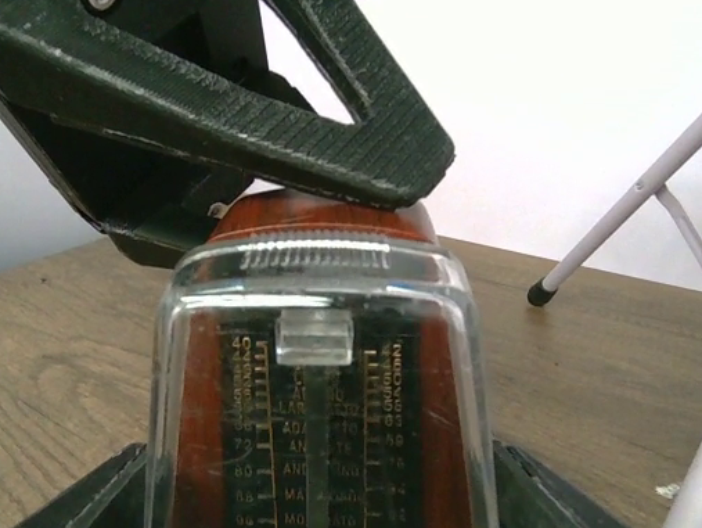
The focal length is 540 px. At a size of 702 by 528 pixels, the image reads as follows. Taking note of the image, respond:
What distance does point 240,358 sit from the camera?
0.073 metres

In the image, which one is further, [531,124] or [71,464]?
[531,124]

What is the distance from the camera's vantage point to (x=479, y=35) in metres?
0.559

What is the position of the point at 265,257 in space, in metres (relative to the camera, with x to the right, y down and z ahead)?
(-0.012, -0.001, 0.076)

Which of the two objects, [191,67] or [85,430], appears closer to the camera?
[191,67]

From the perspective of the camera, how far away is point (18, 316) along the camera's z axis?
46.3 centimetres

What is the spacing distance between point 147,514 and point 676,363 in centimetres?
42.5

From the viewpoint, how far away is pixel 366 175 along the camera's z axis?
0.087 meters

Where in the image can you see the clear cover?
(317, 409)

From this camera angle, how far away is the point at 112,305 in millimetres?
485

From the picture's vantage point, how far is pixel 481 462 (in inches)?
3.00

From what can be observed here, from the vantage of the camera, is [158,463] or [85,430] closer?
[158,463]

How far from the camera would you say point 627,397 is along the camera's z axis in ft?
1.208

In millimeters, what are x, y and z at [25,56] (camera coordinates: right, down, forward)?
(-52, -33, 83)

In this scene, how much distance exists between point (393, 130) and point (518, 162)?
20.51 inches

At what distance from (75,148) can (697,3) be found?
0.512 metres

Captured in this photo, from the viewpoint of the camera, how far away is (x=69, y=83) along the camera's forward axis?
8.5cm

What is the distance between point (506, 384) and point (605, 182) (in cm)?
26.3
